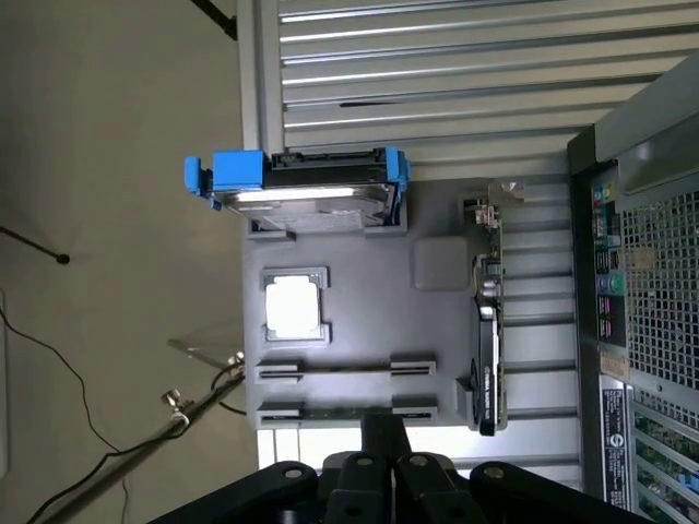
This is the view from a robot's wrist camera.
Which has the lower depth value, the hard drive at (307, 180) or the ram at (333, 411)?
the hard drive

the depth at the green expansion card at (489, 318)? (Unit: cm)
approximately 28.4 cm

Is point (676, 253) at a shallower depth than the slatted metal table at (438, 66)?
yes

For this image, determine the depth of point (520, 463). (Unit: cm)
approximately 36.0 cm

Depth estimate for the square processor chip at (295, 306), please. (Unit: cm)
approximately 35.6 cm

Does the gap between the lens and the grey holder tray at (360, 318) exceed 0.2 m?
yes

